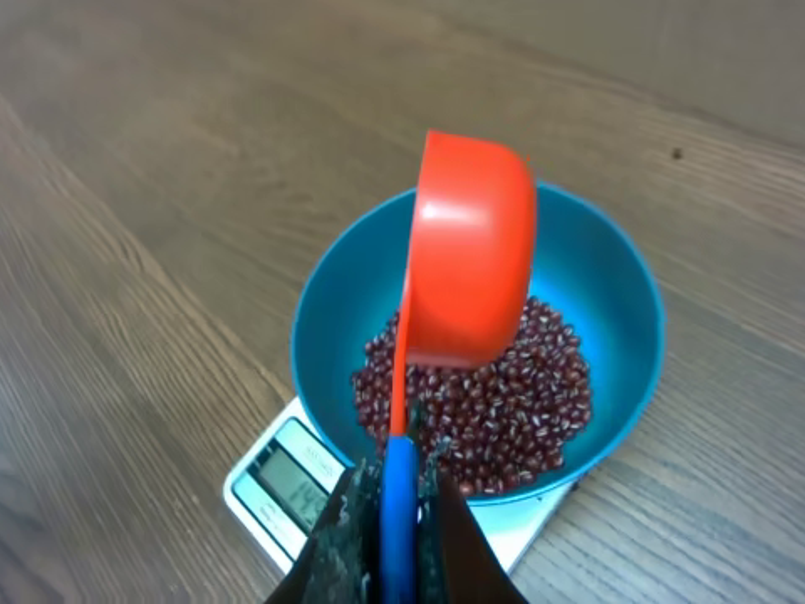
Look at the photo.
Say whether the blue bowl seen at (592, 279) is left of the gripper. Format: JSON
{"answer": false}
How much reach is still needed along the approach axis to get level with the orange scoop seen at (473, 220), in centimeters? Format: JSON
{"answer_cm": 4.8}
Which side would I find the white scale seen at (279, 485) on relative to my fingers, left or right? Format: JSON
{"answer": "left"}
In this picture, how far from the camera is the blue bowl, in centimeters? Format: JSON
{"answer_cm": 28.8}
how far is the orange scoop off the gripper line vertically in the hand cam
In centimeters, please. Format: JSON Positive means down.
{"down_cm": -3.6}
